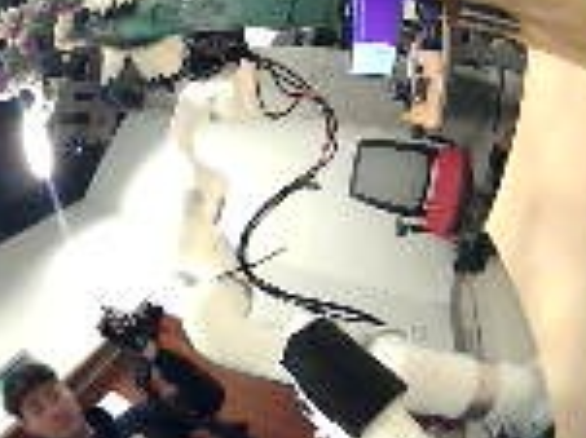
In the comparison between point column 130, row 230 and point column 207, row 222, the closer to the camera is point column 207, row 222.
From where the picture was taken, point column 452, row 222 is about 1.7 m away.
Along the optical axis, point column 60, row 253 lies beyond point column 277, row 428 by 0.6 m.
The range from the camera to point column 114, row 160 is 3.0 m.
Measured point to point, point column 277, row 428 and point column 114, row 160 are 3.2 m apart.
